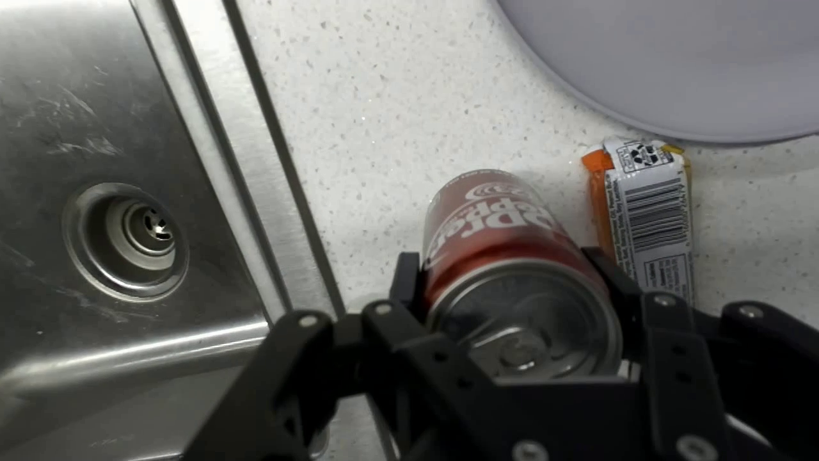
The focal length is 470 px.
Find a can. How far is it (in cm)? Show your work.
Location: (516, 293)
Endpoints: (426, 276), (597, 273)
Size in the image = sqrt((597 - 426)^2 + (276 - 273)^2) = 171 px
Real size ≈ 5.0 cm
Distance from the camera = focal length * real size / size in the image = 470 * 5.0 / 171 = 13.7 cm
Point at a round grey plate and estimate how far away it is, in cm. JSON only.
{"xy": [695, 68], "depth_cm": 21.4}
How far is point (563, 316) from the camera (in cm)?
13.4
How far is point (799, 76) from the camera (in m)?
0.211
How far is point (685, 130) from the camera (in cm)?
21.5
